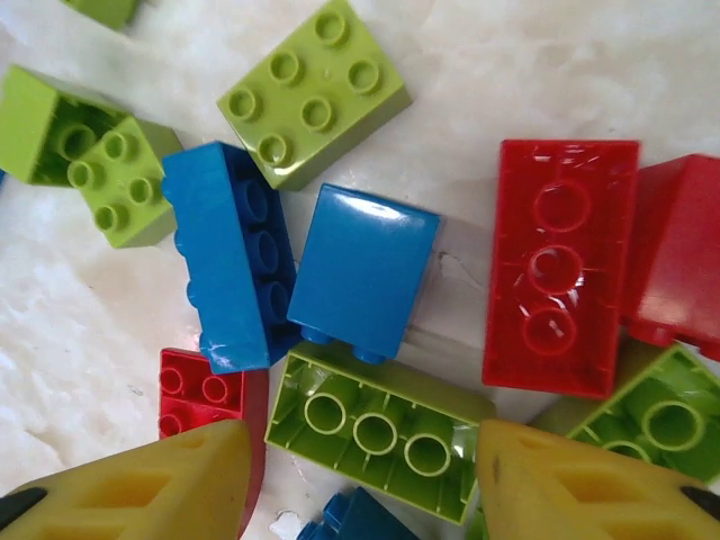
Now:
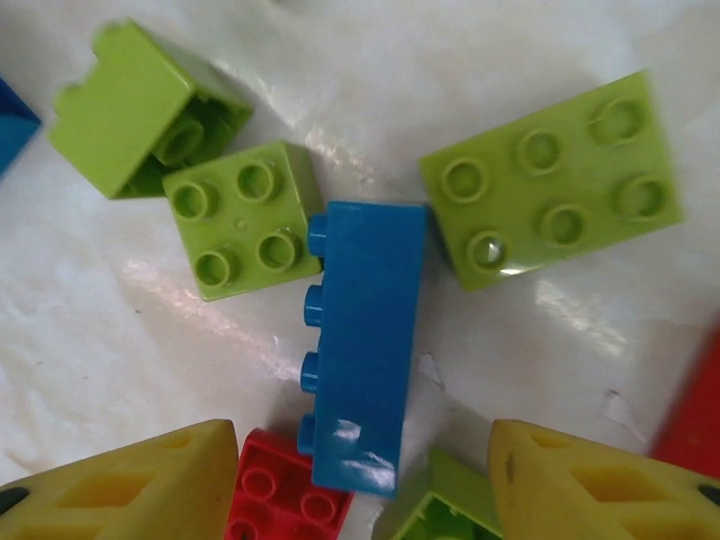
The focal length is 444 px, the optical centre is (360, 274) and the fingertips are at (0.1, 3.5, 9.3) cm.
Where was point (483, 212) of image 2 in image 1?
[263, 123]
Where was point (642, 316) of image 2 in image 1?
[443, 182]
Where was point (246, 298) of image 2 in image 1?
[158, 253]
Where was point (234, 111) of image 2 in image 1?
[112, 115]
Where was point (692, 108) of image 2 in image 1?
[419, 12]
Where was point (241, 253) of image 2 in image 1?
[124, 203]
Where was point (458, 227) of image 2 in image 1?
[250, 140]
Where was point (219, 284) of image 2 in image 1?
[112, 227]
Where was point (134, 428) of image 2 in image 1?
[105, 383]
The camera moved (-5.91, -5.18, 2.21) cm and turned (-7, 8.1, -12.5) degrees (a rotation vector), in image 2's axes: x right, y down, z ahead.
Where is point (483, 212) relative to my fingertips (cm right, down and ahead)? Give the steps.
Same point in image 1: (263, 123)
Lens distortion: small
Without the rotation = (263, 123) rotated by (7, -8.1, 12.5) degrees = (233, 26)
Disparity in x = 233 - 483 = -250 px
Pixels from centre = 233 - 360 = -127 px
Depth = (focal length * move right - pixels from centre * move ahead) / disparity = (444 * (-5.91) - (-127) * 2.21) / (-250) = (-2624.04 - (-280.67)) / (-250) = -2343.37 / (-250) = 9.4 cm
Right of the camera = (x - centre x) * depth / focal length = (483 - 360) * 9.4 / 444 = 2.6 cm
Down from the camera = (y - centre y) * depth / focal length = (212 - 274) * 9.4 / 444 = -1.3 cm
Offset = (right, down, depth) - fingertips = (2.6, -1.3, 9.4) - (0.1, 3.5, 9.3) = (2.5, -4.8, 0.1) cm
Between the fingers? no
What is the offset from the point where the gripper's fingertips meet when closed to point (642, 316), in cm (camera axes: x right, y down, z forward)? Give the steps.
Same point in image 1: (443, 182)
Lens distortion: small
Without the rotation = (443, 182) rotated by (7, -8.1, 12.5) degrees = (405, 140)
Disparity in x = 405 - 642 = -237 px
Pixels from centre = 405 - 360 = 45 px
Depth = (focal length * move right - pixels from centre * move ahead) / disparity = (444 * (-5.91) - 45 * 2.21) / (-237) = (-2624.04 - 99.45) / (-237) = -2723.49 / (-237) = 11.5 cm
Right of the camera = (x - centre x) * depth / focal length = (642 - 360) * 11.5 / 444 = 7.3 cm
Down from the camera = (y - centre y) * depth / focal length = (316 - 274) * 11.5 / 444 = 1.1 cm
Offset = (right, down, depth) - fingertips = (7.3, 1.1, 11.5) - (0.1, 3.5, 9.3) = (7.2, -2.4, 2.2) cm
Between the fingers? no
